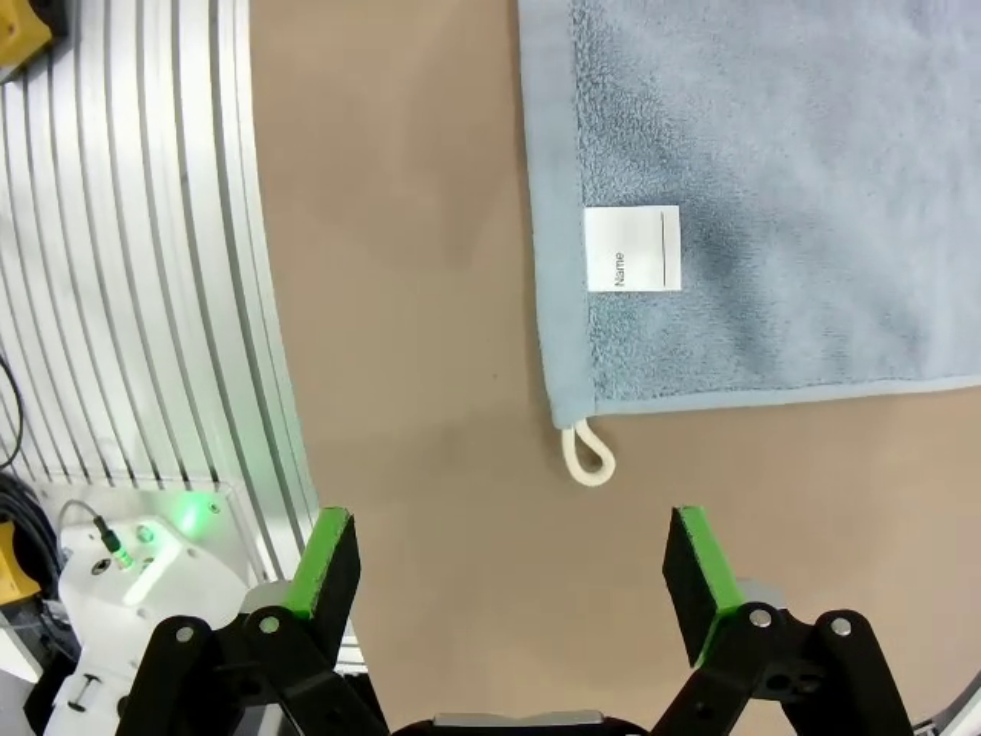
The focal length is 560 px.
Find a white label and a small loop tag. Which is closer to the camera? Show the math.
White label: pixel (632, 247), depth ≈ 19.5 cm
Small loop tag: pixel (586, 457), depth ≈ 23.3 cm
Compare the depths: 19.5 < 23.3
Closer to the camera: white label
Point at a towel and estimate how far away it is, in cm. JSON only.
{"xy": [768, 183], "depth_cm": 18.4}
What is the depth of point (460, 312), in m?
0.206
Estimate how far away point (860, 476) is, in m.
0.239
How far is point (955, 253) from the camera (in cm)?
19.1
